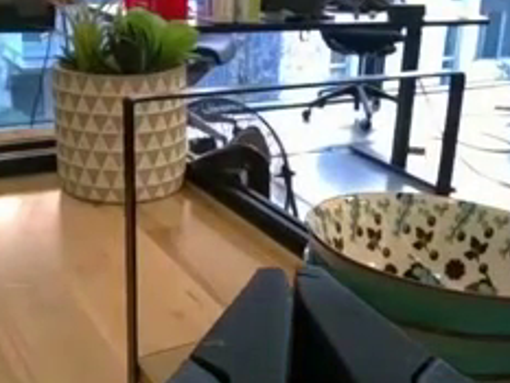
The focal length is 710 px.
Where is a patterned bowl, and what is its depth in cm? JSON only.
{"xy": [456, 263], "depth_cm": 34.9}
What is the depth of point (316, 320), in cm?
8.5
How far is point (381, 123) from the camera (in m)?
4.06
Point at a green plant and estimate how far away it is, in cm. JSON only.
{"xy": [134, 42], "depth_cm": 66.9}
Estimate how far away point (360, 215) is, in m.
0.35
